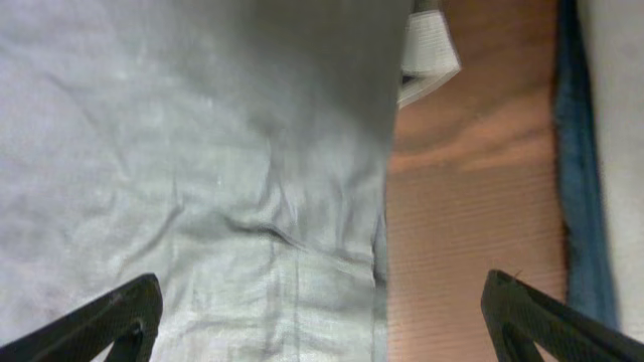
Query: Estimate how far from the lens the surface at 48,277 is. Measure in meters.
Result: 0.195 meters
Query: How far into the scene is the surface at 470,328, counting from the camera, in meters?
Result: 0.203 meters
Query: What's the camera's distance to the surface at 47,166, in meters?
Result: 0.179 meters
